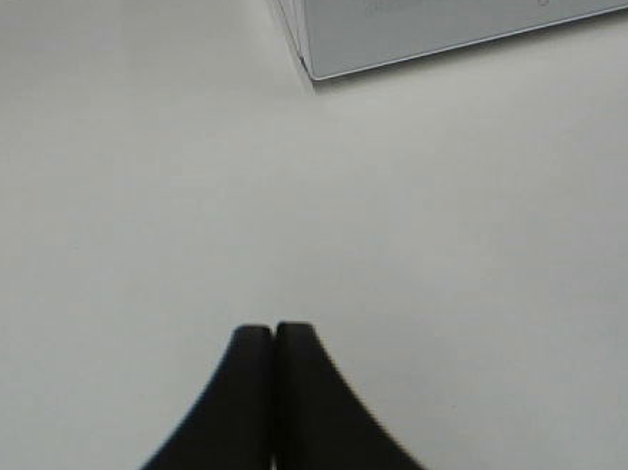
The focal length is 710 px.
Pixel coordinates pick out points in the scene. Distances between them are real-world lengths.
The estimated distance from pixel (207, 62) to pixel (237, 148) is 11.4 centimeters.
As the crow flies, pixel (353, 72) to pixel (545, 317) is 23.7 centimeters.
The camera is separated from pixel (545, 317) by 41.0 centimeters.
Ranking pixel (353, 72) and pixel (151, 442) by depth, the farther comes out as pixel (353, 72).
